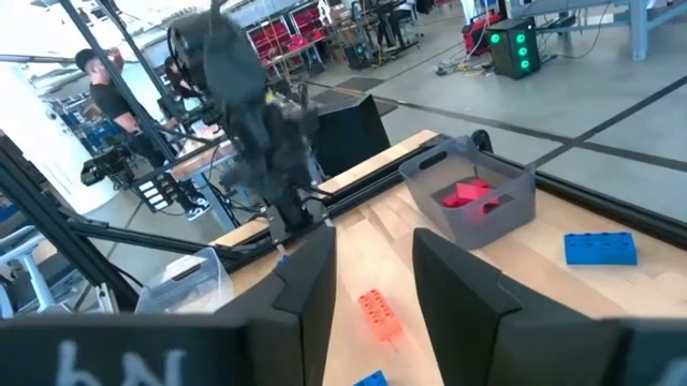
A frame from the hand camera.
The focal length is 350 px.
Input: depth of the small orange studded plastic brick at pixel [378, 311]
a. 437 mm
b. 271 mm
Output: a
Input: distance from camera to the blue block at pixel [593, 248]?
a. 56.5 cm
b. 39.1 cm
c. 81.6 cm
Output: b
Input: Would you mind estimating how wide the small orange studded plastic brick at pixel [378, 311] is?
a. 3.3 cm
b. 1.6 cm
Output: a
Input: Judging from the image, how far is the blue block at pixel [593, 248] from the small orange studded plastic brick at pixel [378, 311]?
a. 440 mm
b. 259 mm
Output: b
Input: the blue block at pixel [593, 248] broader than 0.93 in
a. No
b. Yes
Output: b
